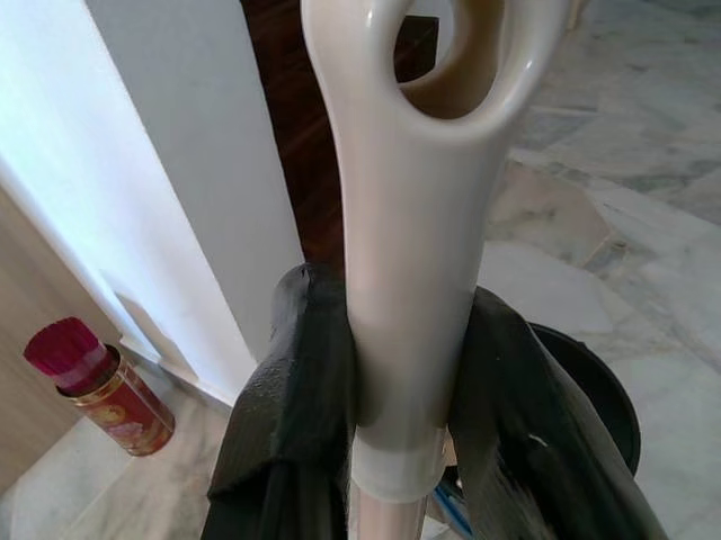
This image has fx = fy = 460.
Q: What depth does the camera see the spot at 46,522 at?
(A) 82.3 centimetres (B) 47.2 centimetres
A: (A) 82.3 centimetres
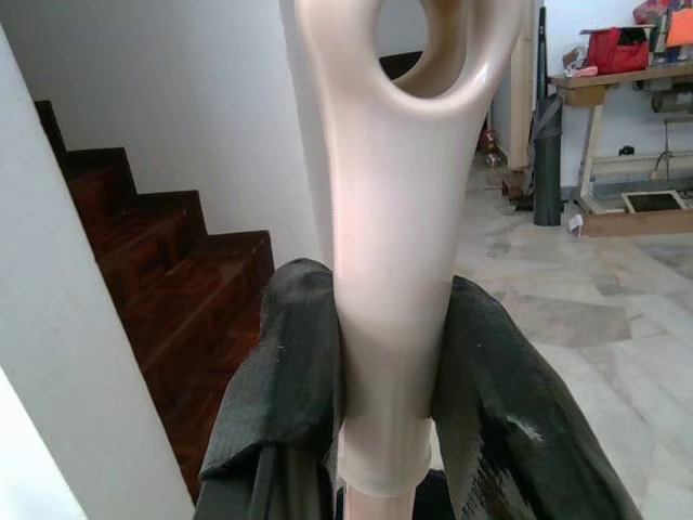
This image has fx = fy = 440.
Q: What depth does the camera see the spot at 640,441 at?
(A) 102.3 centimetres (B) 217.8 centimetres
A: (A) 102.3 centimetres
